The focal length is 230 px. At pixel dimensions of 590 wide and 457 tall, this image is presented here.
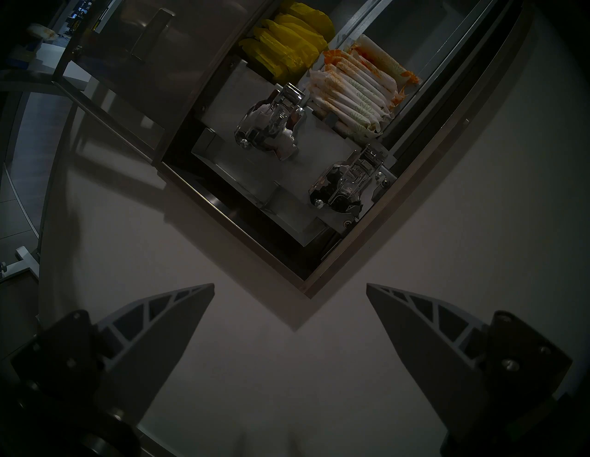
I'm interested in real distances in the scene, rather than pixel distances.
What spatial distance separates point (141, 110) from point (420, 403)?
2.358 feet

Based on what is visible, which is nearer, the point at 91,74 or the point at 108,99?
the point at 91,74

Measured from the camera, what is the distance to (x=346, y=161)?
0.907 feet

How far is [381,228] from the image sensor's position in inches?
12.82

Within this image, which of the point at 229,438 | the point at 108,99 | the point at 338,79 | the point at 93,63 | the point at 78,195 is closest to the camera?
the point at 338,79

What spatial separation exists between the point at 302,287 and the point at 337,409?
0.318 metres

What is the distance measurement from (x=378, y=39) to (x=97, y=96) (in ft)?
1.690

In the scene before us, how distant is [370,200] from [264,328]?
0.945 feet

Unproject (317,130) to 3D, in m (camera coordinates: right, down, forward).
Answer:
(0.033, -0.121, 0.277)

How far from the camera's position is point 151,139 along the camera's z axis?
36.2cm

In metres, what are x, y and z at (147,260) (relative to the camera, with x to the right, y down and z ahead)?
(-0.278, 0.066, 0.411)

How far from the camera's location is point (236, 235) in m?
0.310

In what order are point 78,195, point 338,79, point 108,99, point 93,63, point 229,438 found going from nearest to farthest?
point 338,79, point 93,63, point 108,99, point 78,195, point 229,438

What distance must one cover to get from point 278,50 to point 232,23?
0.081 metres

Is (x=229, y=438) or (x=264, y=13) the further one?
(x=229, y=438)

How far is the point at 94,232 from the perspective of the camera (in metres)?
0.426

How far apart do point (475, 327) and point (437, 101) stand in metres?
0.299

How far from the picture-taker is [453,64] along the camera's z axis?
0.238 metres

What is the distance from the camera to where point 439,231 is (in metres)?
0.311

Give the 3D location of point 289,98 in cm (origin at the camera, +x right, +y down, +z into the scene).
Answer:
(-0.2, -15.7, 26.4)

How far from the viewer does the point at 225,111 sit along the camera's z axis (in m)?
0.293

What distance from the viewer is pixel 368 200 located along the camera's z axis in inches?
10.66

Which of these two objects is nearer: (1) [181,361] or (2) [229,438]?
(1) [181,361]
